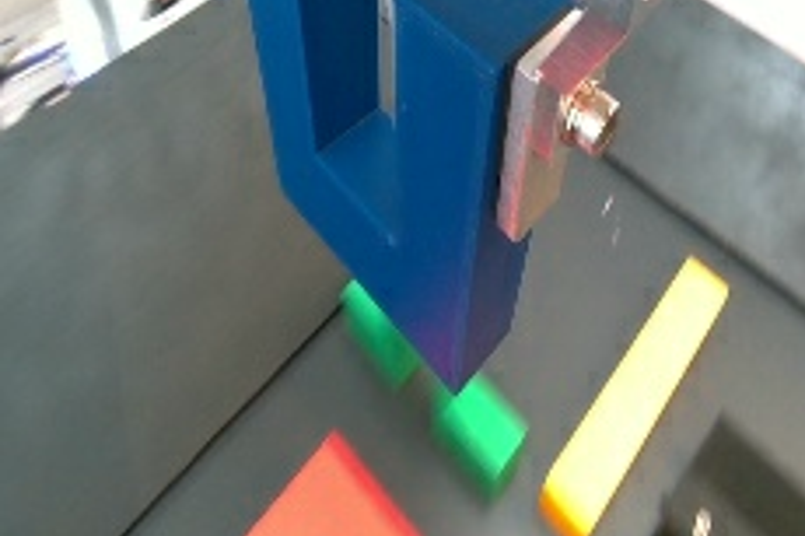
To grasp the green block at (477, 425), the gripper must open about 0.050 m.
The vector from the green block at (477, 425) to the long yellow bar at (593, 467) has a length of 0.081 m.
